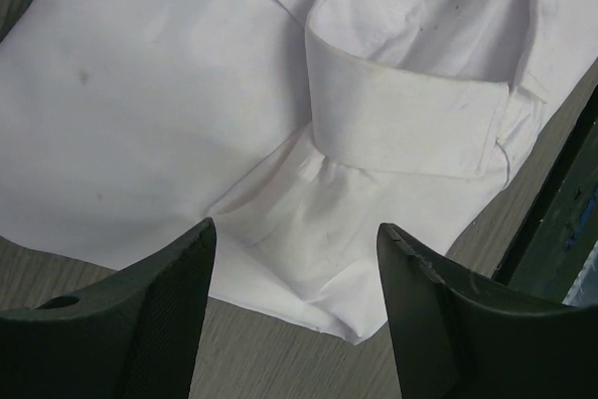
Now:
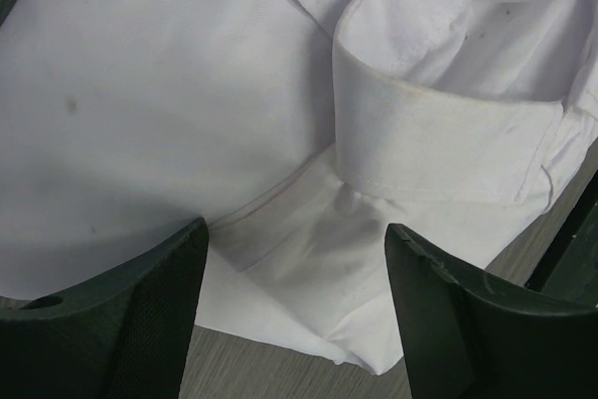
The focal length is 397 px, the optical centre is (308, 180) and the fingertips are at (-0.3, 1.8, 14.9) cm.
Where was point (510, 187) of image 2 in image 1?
[470, 162]
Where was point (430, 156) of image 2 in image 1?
[394, 128]
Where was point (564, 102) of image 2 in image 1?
[510, 83]
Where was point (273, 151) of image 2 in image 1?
[260, 126]
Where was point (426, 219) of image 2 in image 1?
[396, 189]
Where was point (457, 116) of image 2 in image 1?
[413, 91]
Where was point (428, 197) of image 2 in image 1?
[396, 168]
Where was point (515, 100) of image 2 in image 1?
[465, 79]
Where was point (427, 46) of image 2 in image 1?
[386, 35]
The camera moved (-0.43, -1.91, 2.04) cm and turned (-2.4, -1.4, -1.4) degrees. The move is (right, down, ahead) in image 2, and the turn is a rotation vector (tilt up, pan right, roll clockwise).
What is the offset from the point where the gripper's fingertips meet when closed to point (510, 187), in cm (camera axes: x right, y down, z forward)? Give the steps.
Same point in image 1: (470, 162)
Lens distortion: small
With the camera's turn undone = (470, 162) rotated by (2.4, 1.4, 1.4) degrees = (482, 149)
Shift in y = 149 - 187 = -38 px
Pixels from centre = 149 - 180 = -31 px
Depth = (focal length · move down - pixels from centre · move ahead) / shift = (397 · (-1.91) - (-31) · 2.04) / (-38) = (-758.27 - (-63.24)) / (-38) = -695.03 / (-38) = 18.3 cm
Right of the camera = (x - centre x) · depth / focal length = (510 - 308) · 18.3 / 397 = 9.3 cm
Down from the camera = (y - centre y) · depth / focal length = (187 - 180) · 18.3 / 397 = 0.3 cm
Offset = (right, down, depth) - fingertips = (9.3, 0.3, 18.3) - (-0.3, 1.8, 14.9) = (9.6, -1.5, 3.4) cm
Between the fingers? no
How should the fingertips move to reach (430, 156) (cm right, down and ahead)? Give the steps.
Same point in image 1: (394, 128)
Lens distortion: small
With the camera's turn undone = (394, 128) rotated by (2.4, 1.4, 1.4) degrees = (406, 113)
Shift in y = 113 - 156 = -43 px
Pixels from centre = 113 - 180 = -67 px
Depth = (focal length · move down - pixels from centre · move ahead) / shift = (397 · (-1.91) - (-67) · 2.04) / (-43) = (-758.27 - (-136.68)) / (-43) = -621.59 / (-43) = 14.5 cm
Right of the camera = (x - centre x) · depth / focal length = (430 - 308) · 14.5 / 397 = 4.5 cm
Down from the camera = (y - centre y) · depth / focal length = (156 - 180) · 14.5 / 397 = -0.9 cm
Offset = (right, down, depth) - fingertips = (4.5, -0.9, 14.5) - (-0.3, 1.8, 14.9) = (4.8, -2.7, -0.4) cm
Between the fingers? no
